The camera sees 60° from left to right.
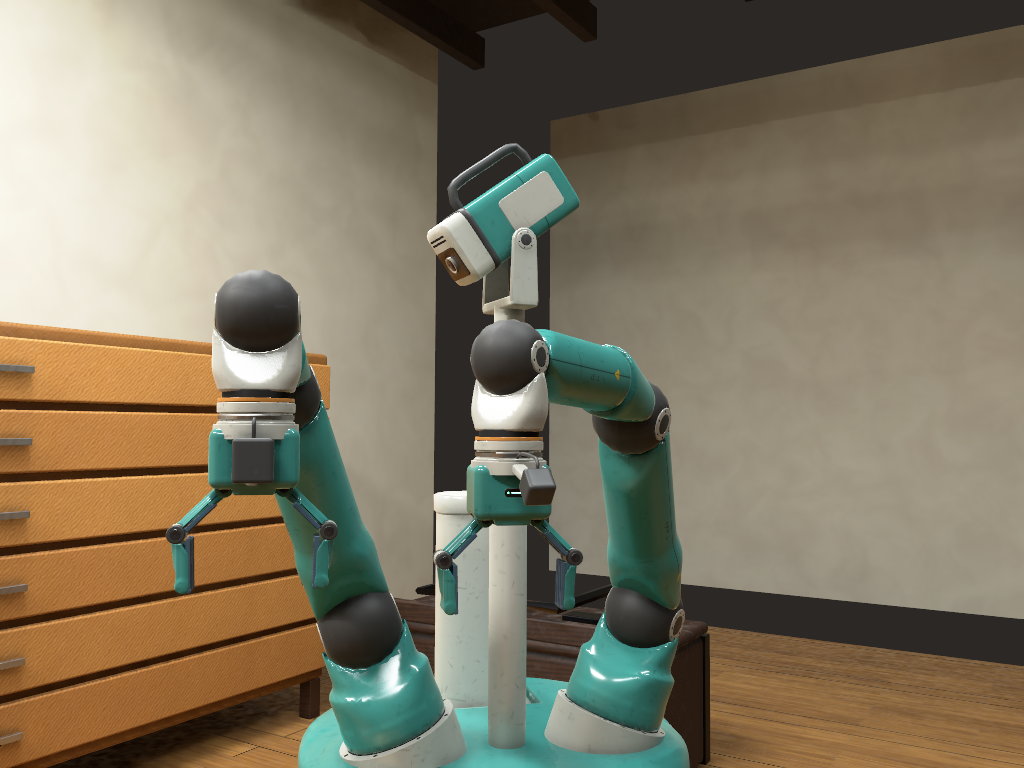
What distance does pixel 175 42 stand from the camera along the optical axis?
4.736 meters

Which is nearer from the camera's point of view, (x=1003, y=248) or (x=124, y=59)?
(x=124, y=59)

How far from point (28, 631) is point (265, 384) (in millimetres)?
2806

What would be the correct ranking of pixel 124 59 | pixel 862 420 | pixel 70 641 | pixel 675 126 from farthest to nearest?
pixel 675 126 > pixel 862 420 > pixel 124 59 > pixel 70 641

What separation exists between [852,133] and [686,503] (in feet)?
11.133

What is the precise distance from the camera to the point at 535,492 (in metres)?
0.719

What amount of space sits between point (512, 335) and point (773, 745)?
3631 mm

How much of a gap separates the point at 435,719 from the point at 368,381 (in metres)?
4.970

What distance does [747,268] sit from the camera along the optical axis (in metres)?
7.642

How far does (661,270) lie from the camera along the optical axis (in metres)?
8.061

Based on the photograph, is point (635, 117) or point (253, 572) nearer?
point (253, 572)

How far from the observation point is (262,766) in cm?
357.5

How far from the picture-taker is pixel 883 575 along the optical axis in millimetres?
6959

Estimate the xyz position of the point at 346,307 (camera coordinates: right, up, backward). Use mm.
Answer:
(-1089, 503, -5827)

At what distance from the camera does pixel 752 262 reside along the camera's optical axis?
7.621m

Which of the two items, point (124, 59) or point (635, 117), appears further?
point (635, 117)

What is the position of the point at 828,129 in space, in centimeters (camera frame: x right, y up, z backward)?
(262.0, 210.7, -733.5)

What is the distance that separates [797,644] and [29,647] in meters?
4.424

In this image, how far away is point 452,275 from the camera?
3.982 feet

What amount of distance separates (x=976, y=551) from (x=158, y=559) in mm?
5832

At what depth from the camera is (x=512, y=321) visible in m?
0.814

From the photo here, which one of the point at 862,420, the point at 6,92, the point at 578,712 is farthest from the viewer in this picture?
the point at 862,420

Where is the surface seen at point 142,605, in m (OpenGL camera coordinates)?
(-1.404, -0.841, -3.366)
